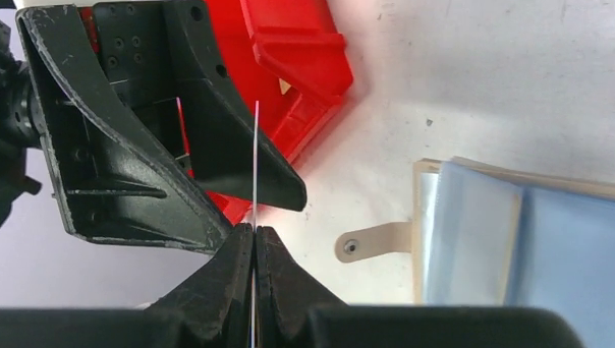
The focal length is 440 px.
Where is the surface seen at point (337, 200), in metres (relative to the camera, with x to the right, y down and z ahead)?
(0.025, 0.024, 0.393)

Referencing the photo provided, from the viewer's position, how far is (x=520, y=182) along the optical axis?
0.733ft

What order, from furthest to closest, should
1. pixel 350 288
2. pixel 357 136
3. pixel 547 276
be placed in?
pixel 350 288
pixel 357 136
pixel 547 276

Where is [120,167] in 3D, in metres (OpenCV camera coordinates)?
(-0.081, -0.003, 0.184)

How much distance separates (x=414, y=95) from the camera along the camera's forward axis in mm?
288

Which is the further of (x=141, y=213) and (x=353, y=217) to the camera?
(x=353, y=217)

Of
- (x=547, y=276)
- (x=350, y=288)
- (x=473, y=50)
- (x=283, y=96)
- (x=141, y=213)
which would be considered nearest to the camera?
(x=141, y=213)

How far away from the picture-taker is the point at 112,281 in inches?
30.61

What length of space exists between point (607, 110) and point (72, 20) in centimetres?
21.9

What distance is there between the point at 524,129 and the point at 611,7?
6.0cm

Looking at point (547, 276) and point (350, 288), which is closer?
point (547, 276)

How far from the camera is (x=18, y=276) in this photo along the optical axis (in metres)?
0.700

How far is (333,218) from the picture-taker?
0.401 metres

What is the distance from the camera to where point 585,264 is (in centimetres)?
19.7

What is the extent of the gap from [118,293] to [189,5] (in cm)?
70.6

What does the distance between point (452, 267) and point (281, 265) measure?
0.608 feet

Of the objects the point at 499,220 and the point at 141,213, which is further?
the point at 499,220

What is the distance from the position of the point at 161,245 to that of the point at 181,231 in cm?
1.2

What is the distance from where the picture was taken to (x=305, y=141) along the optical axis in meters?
0.377

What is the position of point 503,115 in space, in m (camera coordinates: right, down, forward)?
(0.097, -0.029, 0.232)

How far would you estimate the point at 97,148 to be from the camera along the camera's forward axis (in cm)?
18.8

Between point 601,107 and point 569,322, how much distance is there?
93 mm

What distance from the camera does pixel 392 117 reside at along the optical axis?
0.312 meters
